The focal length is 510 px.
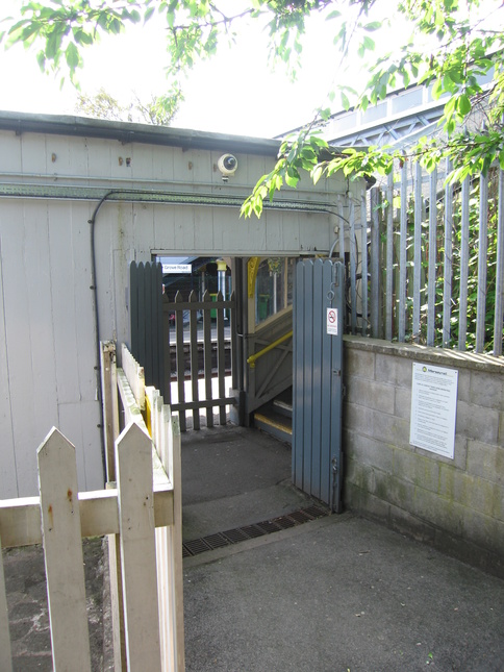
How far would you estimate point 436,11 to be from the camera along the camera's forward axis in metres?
3.96

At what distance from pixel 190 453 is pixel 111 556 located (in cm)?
401

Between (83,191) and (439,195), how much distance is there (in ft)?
11.4

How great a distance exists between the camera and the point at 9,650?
1434 mm

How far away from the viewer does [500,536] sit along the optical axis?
343cm

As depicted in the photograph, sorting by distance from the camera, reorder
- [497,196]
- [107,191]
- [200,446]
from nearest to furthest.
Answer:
[497,196], [107,191], [200,446]

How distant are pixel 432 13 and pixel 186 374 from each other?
9828mm

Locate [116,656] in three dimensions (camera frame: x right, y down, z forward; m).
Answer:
(-0.70, 1.64, 2.61)

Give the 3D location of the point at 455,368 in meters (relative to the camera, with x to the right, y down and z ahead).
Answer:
(1.46, 0.23, 3.64)

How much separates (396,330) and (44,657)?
363cm

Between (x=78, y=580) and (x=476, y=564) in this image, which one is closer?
(x=78, y=580)

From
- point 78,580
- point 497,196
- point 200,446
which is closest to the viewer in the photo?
point 78,580

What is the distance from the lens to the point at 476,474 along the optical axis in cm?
356

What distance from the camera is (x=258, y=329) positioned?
300 inches

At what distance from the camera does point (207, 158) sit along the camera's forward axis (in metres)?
5.38

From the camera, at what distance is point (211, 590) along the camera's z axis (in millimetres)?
3543

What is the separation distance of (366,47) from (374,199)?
1.40 meters

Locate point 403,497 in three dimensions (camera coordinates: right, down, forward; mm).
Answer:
(1234, 1314, 4145)

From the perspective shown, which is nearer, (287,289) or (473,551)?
(473,551)

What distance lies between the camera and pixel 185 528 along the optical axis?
459cm

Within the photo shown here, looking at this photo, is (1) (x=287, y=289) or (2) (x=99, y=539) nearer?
(2) (x=99, y=539)

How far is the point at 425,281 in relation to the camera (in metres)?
4.65

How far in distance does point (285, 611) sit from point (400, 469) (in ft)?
4.91
